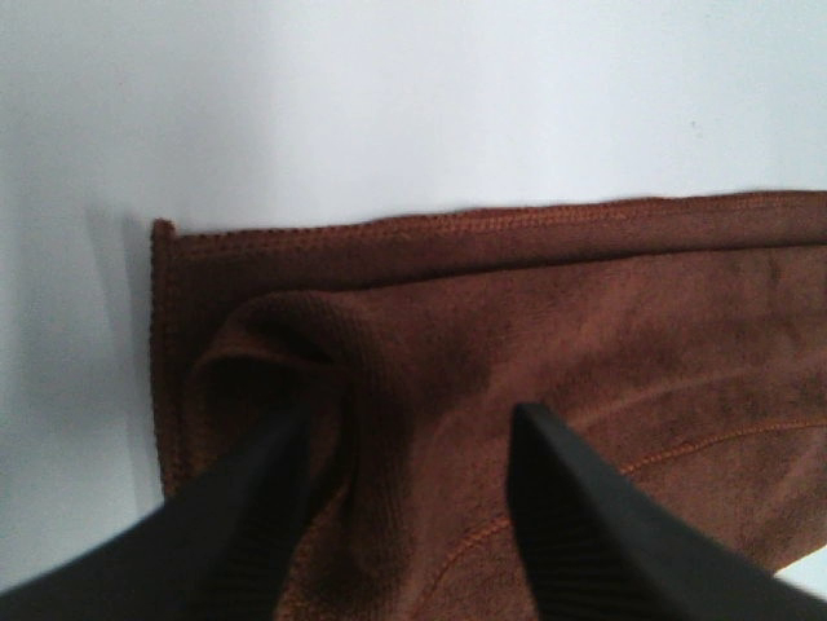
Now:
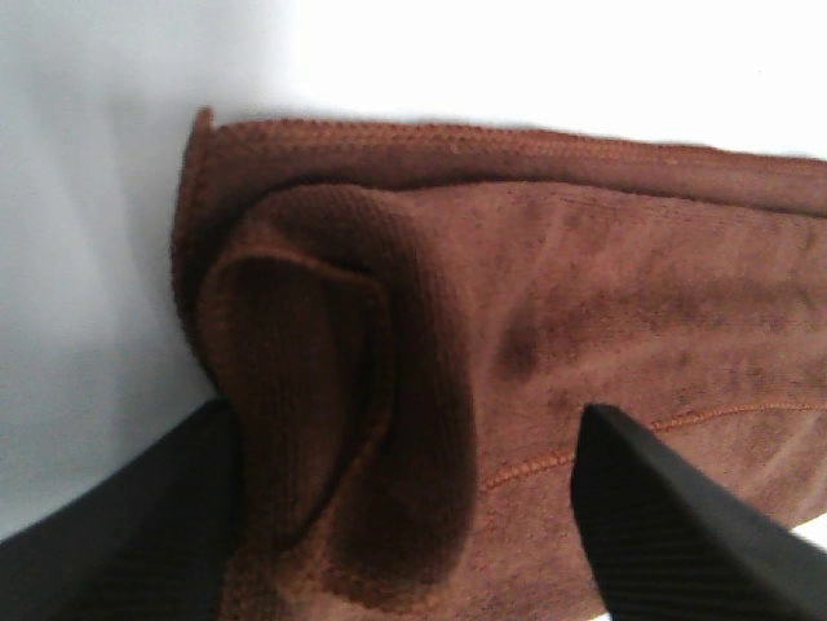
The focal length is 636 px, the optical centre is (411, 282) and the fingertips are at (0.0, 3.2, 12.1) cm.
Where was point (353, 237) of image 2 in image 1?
[313, 336]
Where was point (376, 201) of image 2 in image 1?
[333, 306]
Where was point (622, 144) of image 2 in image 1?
[565, 208]
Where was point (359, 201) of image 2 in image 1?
[318, 306]
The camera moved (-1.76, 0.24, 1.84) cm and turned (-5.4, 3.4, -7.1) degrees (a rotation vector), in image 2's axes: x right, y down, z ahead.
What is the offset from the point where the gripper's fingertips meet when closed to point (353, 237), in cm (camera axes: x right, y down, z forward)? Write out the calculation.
Same point in image 1: (313, 336)
Lens distortion: small
With the camera's turn undone = (313, 336) rotated by (5.4, -3.4, 7.1) degrees = (272, 261)
Parallax in x = 272 - 353 = -81 px
Pixels from centre = 272 - 411 = -139 px
Depth = (focal length · move right - pixels from centre · move ahead) / parallax = (636 · (-1.76) - (-139) · 1.84) / (-81) = (-1119.36 - (-255.76)) / (-81) = -863.6 / (-81) = 10.7 cm
Right of the camera = (x - centre x) · depth / focal length = (353 - 411) · 10.7 / 636 = -1.0 cm
Down from the camera = (y - centre y) · depth / focal length = (237 - 282) · 10.7 / 636 = -0.8 cm
Offset = (right, down, depth) - fingertips = (-1.0, -0.8, 10.7) - (0.0, 3.2, 12.1) = (-1.0, -4.0, -1.4) cm
Would the fingertips close on that exact spot? no
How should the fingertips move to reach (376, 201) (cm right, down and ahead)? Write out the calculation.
Same point in image 1: (333, 306)
Lens distortion: small
With the camera's turn undone = (333, 306) rotated by (5.4, -3.4, 7.1) degrees = (296, 234)
Parallax in x = 296 - 376 = -80 px
Pixels from centre = 296 - 411 = -115 px
Depth = (focal length · move right - pixels from centre · move ahead) / parallax = (636 · (-1.76) - (-115) · 1.84) / (-80) = (-1119.36 - (-211.6)) / (-80) = -907.76 / (-80) = 11.3 cm
Right of the camera = (x - centre x) · depth / focal length = (376 - 411) · 11.3 / 636 = -0.6 cm
Down from the camera = (y - centre y) · depth / focal length = (201 - 282) · 11.3 / 636 = -1.4 cm
Offset = (right, down, depth) - fingertips = (-0.6, -1.4, 11.3) - (0.0, 3.2, 12.1) = (-0.6, -4.6, -0.8) cm
Would the fingertips close on that exact spot? no
